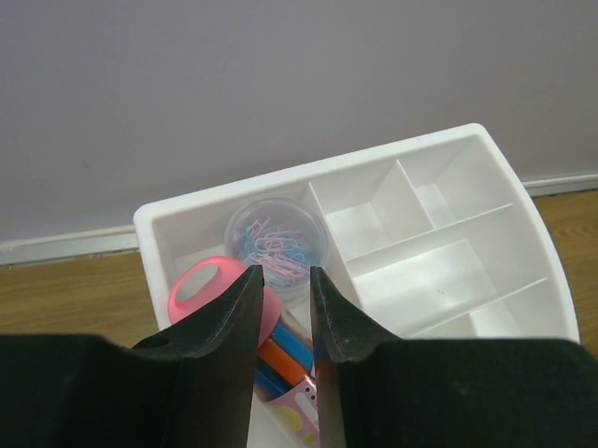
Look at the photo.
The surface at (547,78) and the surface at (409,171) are 23 centimeters apart.
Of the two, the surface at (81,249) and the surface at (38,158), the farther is the surface at (81,249).
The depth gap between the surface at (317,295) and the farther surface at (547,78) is 26 centimeters.
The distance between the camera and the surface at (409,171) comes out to 26 centimeters.
